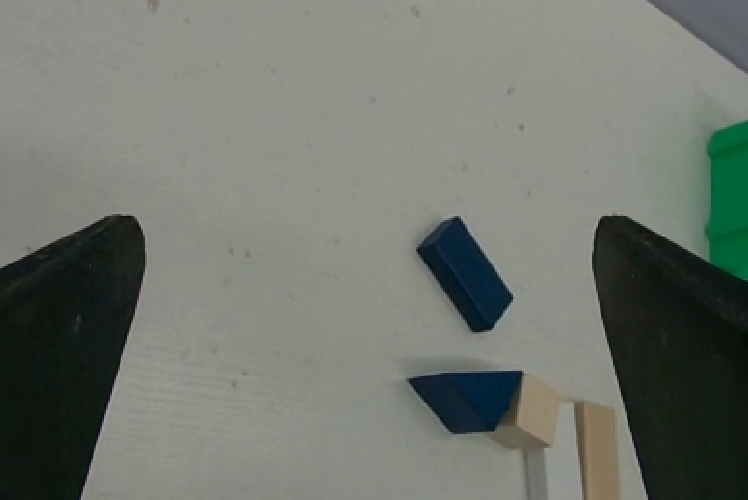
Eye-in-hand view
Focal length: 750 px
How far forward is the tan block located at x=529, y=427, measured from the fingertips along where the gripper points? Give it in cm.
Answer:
6.6
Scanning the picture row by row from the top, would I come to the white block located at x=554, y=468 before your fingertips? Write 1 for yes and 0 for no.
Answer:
0
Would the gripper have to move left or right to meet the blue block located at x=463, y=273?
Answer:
right
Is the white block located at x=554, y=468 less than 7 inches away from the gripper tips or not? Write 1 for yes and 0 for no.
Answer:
0
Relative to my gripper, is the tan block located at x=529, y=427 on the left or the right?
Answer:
right
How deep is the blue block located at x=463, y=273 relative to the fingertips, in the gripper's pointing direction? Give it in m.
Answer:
0.142
